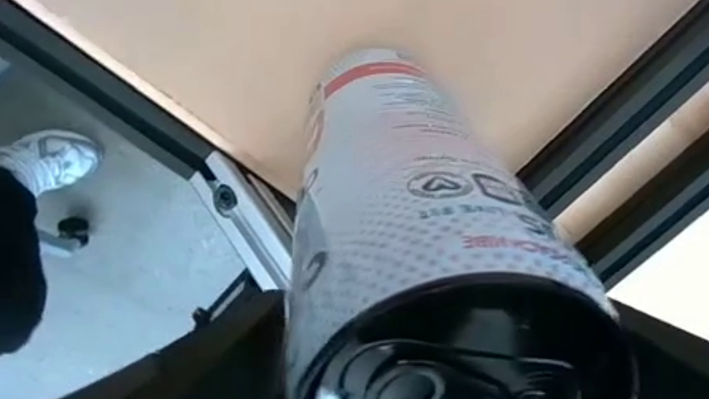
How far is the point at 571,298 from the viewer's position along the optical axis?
74mm

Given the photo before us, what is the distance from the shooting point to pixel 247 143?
20.2 centimetres

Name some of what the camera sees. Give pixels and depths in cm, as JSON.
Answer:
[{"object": "white-and-red canned beverage", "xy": [412, 191], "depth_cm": 9.6}, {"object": "shoe", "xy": [3, 159], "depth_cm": 77.8}]

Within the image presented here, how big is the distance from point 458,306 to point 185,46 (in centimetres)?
15.1

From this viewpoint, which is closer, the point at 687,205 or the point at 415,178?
the point at 415,178

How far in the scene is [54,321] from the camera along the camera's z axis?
3.304 ft

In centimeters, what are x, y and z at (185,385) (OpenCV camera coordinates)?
(-2.1, 2.4, 6.6)

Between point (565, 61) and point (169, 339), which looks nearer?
point (565, 61)

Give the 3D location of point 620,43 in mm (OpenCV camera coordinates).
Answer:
(97, -57, 185)

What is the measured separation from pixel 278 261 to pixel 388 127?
0.273ft

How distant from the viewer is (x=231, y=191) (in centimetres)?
20.3

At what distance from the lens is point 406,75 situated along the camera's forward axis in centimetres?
16.5

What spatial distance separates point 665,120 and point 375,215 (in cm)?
14.8

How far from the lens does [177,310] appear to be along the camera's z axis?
3.318 feet

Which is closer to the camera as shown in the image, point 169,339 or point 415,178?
point 415,178

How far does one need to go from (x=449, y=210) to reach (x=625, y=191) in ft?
0.485

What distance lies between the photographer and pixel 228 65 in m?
0.189

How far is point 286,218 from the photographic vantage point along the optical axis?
20.2 centimetres
